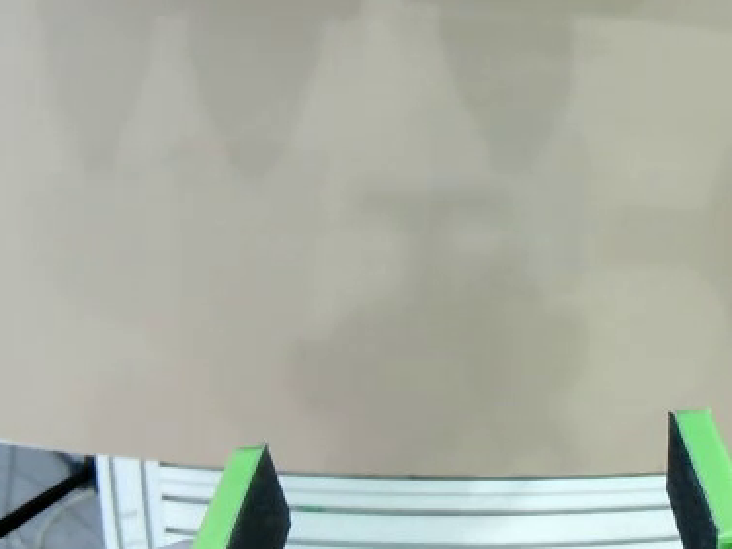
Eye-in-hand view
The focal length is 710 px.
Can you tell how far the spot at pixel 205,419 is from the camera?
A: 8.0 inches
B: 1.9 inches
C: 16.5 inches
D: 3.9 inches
C
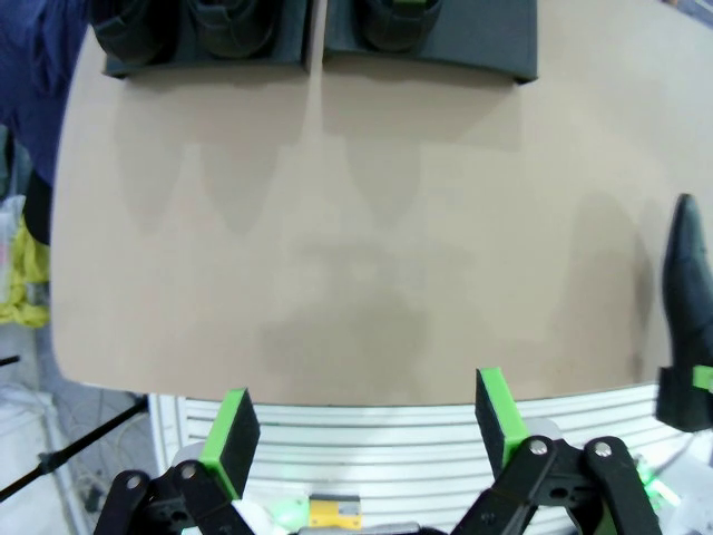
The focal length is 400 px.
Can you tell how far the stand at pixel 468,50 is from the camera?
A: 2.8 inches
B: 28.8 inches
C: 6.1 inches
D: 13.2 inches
D
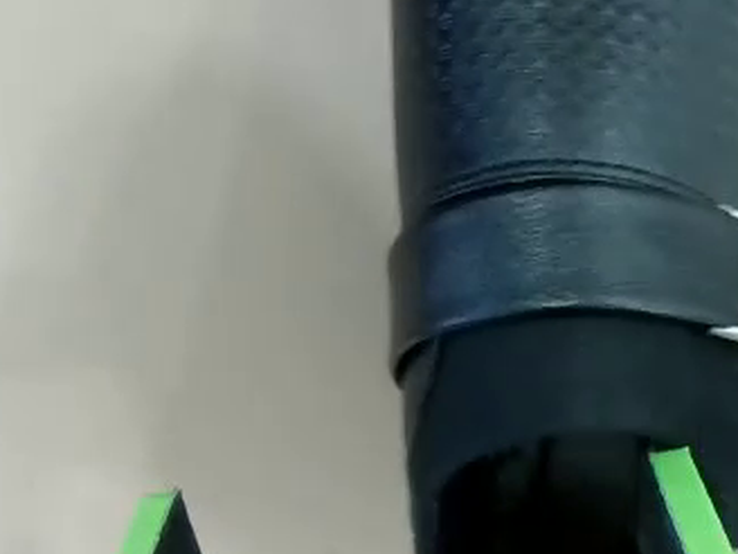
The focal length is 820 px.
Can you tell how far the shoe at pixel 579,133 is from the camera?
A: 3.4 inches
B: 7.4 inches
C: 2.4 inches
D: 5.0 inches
D
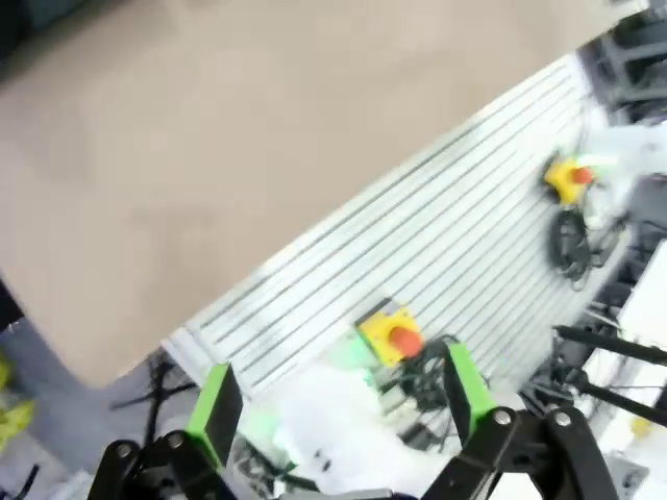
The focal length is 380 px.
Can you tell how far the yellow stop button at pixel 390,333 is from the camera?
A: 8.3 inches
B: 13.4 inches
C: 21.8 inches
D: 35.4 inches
C
